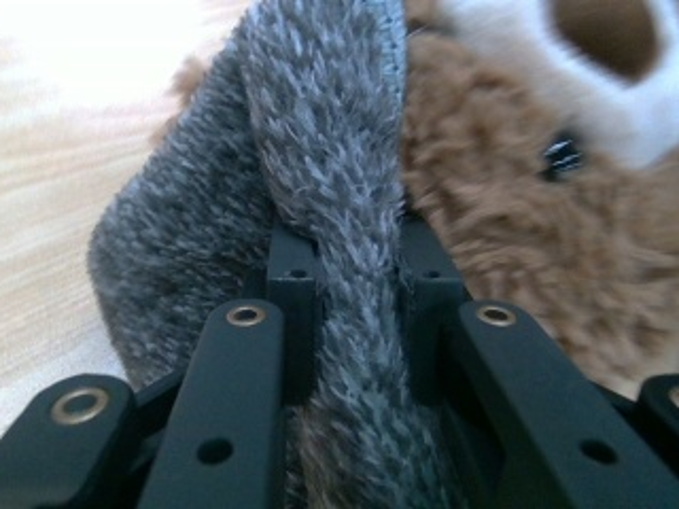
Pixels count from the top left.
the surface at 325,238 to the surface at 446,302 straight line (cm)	2.6
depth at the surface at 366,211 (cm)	9.2
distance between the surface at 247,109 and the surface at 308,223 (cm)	3.4
